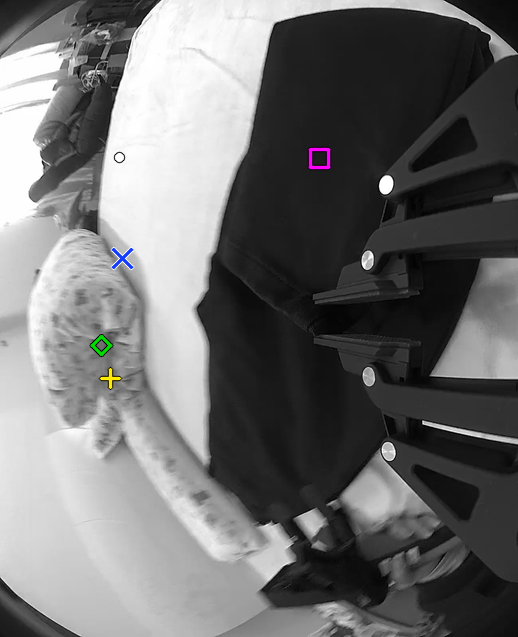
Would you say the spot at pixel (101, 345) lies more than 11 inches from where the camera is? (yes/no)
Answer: Yes.
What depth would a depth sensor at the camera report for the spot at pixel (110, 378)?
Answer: 24.9 inches.
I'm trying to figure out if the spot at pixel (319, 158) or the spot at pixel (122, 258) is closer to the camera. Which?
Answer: The spot at pixel (319, 158).
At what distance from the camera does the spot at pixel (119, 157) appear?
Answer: 21.9 inches.
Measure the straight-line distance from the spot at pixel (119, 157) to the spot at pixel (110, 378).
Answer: 27.3 inches.
